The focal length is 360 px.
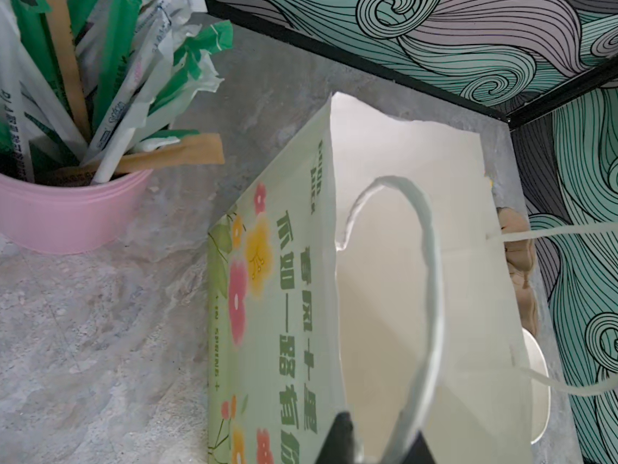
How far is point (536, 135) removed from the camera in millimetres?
768

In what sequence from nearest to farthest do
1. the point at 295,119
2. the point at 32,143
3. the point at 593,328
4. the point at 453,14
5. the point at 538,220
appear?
1. the point at 32,143
2. the point at 295,119
3. the point at 453,14
4. the point at 593,328
5. the point at 538,220

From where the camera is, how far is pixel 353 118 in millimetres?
182

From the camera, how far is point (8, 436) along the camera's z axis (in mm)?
311

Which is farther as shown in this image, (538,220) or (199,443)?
(538,220)

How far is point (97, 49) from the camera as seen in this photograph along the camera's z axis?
23.9 cm

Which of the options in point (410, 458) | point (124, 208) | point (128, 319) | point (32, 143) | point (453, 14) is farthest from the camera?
point (453, 14)

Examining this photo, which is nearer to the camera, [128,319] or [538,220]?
[128,319]

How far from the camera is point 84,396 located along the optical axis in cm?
33.4

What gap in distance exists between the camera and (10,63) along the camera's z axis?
0.592 ft

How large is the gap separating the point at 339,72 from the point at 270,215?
37.3 cm

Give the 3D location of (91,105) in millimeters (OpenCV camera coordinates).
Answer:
(-139, -79, 268)

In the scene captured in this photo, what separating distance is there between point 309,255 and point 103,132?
0.157 metres

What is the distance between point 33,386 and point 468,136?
1.181 feet

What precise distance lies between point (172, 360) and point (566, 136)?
829mm

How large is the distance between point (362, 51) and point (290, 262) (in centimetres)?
49.6

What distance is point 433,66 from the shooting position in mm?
631

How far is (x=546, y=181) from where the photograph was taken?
75.5 centimetres

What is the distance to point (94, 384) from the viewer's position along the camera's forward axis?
338 millimetres

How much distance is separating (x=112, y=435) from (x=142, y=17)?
11.68 inches

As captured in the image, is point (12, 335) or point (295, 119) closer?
point (12, 335)

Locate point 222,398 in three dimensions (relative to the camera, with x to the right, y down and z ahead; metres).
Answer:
(-0.067, 0.128, 0.325)

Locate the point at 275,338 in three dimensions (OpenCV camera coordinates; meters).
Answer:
(-0.017, 0.058, 0.224)
